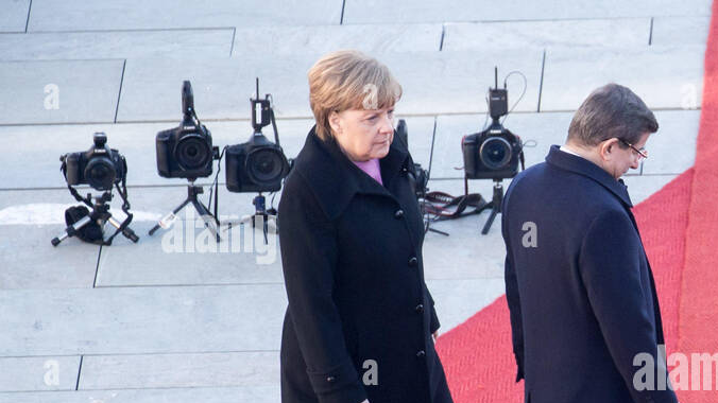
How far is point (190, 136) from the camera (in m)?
12.250
